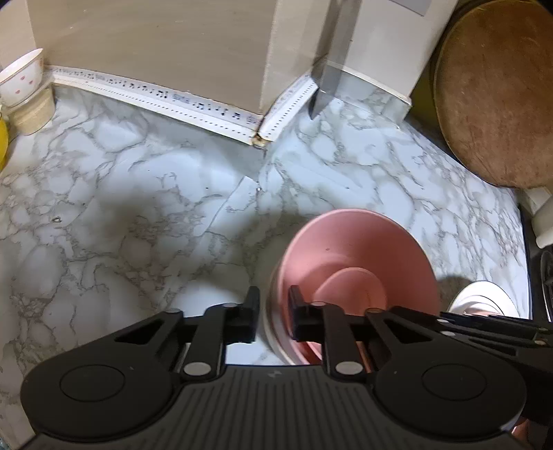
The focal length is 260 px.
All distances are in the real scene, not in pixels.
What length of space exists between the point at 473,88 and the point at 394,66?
132 millimetres

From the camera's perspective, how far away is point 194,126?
242 mm

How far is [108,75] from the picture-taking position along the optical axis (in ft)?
0.788

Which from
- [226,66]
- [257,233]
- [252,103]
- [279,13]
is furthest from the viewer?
[257,233]

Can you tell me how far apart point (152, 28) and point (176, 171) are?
161mm

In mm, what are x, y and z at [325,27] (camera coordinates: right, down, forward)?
(63, -246, 238)

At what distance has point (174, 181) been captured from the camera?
0.859ft

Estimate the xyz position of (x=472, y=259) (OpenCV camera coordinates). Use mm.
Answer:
(280, 40, 283)

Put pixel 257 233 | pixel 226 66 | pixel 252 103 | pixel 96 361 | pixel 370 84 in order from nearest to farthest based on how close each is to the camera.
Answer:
pixel 96 361 < pixel 226 66 < pixel 252 103 < pixel 257 233 < pixel 370 84

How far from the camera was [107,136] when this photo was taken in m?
0.280

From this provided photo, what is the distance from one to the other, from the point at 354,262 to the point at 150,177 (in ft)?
0.736

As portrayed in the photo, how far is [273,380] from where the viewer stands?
5.6 cm

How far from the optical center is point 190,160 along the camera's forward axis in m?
0.277

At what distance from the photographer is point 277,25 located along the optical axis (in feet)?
0.473

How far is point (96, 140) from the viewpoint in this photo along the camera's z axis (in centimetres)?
27.5

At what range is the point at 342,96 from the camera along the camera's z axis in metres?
0.388

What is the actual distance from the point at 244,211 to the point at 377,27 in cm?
33.4

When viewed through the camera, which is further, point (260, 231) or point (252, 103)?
point (260, 231)

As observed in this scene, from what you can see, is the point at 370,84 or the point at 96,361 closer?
the point at 96,361

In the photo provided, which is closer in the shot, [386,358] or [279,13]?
[386,358]

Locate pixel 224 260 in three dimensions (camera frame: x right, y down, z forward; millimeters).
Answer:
(-44, 26, 230)

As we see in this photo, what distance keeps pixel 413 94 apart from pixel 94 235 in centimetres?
53.0

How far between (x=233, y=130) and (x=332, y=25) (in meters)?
0.186
